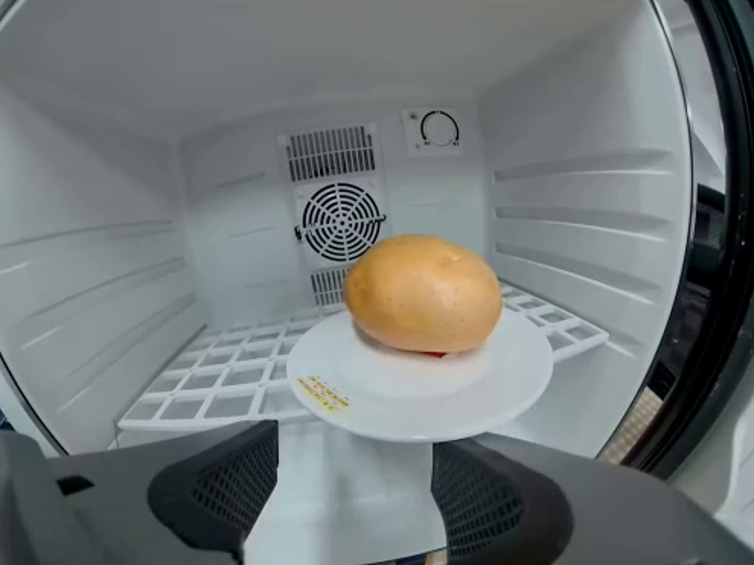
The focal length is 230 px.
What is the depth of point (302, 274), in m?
0.254
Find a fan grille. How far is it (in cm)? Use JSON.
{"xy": [341, 223], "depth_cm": 23.0}
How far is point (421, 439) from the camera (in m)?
0.090
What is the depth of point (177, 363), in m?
0.177
